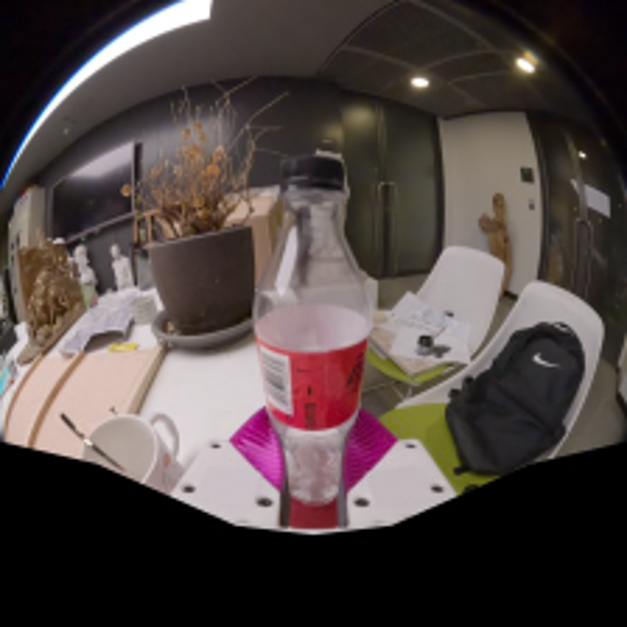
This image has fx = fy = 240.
[request] Am I right that the spot at pixel [440, 267] is closer to the camera than the spot at pixel [382, 146], or not?
[reply] Yes.
[request] Determine whether the spot at pixel [443, 228] is positioned farther from the camera than the spot at pixel [460, 317].
[reply] Yes.
[request] Guess how far the spot at pixel [477, 188] is from the lens.
[reply] 2.47 meters.
